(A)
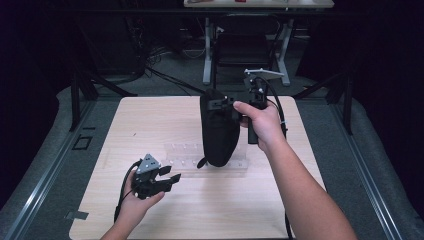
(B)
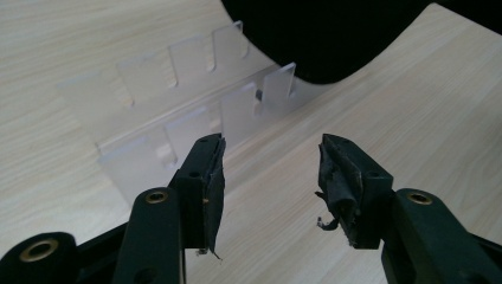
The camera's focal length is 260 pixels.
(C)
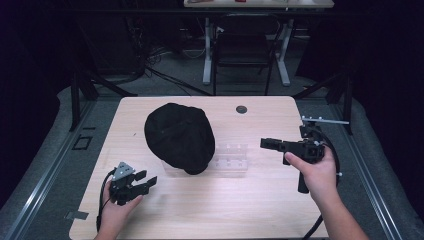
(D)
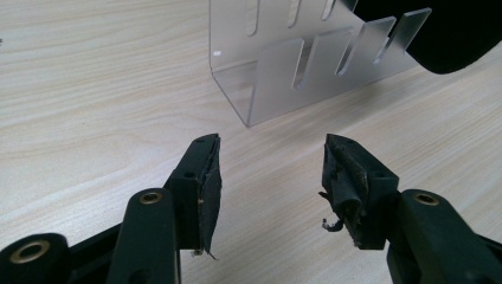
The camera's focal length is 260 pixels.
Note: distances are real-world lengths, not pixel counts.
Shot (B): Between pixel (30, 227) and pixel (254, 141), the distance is 17 cm.
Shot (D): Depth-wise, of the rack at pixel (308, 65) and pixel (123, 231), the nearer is pixel (123, 231).
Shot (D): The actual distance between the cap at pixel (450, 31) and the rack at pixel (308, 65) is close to 10 cm.
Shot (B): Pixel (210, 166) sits 8 cm from the camera.
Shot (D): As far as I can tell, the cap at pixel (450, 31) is 17 cm from the camera.
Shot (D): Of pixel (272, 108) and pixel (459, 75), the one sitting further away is pixel (459, 75).
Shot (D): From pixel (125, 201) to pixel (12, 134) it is 9 cm.
